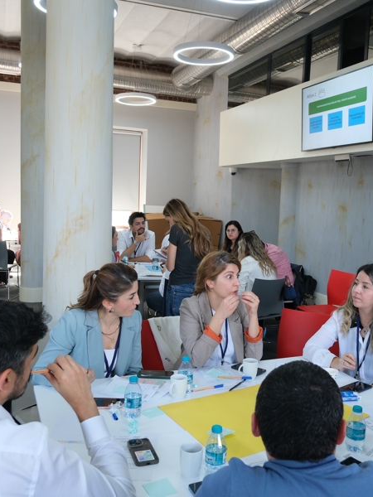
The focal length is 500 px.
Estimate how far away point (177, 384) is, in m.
1.971
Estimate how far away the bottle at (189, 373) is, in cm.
218.9
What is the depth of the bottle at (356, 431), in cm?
164.7
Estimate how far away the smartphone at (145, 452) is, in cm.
165.4
